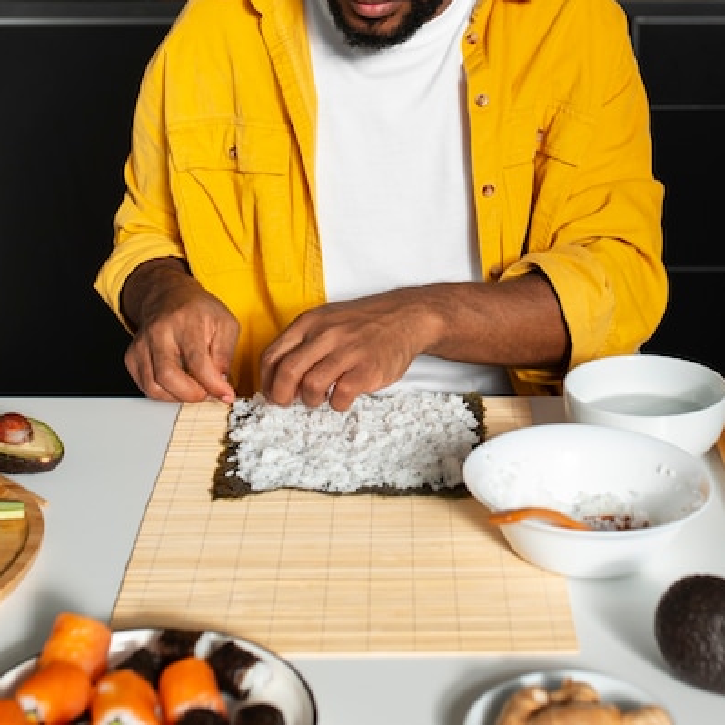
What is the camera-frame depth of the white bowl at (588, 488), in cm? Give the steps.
Edge pixels: (466, 485), (713, 485)
True span parallel to the image plane ≈ 23.0 cm
Span in the image = 713 - 466 = 247 px
Focal length ≈ 1580 px
Distance from the camera = focal length * true span / span in the image = 1580 * 23.0 / 247 = 147.1 cm
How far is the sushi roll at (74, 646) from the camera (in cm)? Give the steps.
Edge pixels: (42, 647), (107, 665)
True span parallel to the image plane ≈ 5.0 cm
Span in the image = sqrt((107 - 42)^2 + (665 - 647)^2) = 67 px
Distance from the camera = focal length * true span / span in the image = 1580 * 5.0 / 67 = 117.9 cm
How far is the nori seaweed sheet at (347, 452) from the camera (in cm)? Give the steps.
Edge pixels: (222, 441), (484, 440)
True span parallel to the image plane ≈ 25.7 cm
Span in the image = sqrt((484 - 222)^2 + (441 - 440)^2) = 262 px
Distance from the camera = focal length * true span / span in the image = 1580 * 25.7 / 262 = 155.0 cm
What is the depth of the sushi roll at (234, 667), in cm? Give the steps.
Edge pixels: (210, 653), (260, 688)
True span parallel to the image plane ≈ 4.6 cm
Span in the image = sqrt((260 - 210)^2 + (688 - 653)^2) = 61 px
Distance from the camera = focal length * true span / span in the image = 1580 * 4.6 / 61 = 119.1 cm
